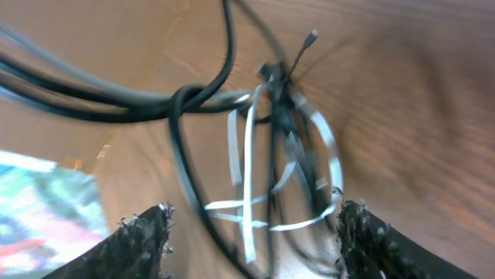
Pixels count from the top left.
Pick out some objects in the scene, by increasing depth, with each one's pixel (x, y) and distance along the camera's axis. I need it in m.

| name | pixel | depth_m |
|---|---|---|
| white cable | [330, 209] | 0.297 |
| white cable | [323, 128] | 0.338 |
| white cable | [289, 167] | 0.351 |
| black cable | [314, 34] | 0.404 |
| white cable | [236, 177] | 0.408 |
| black cable | [269, 36] | 0.473 |

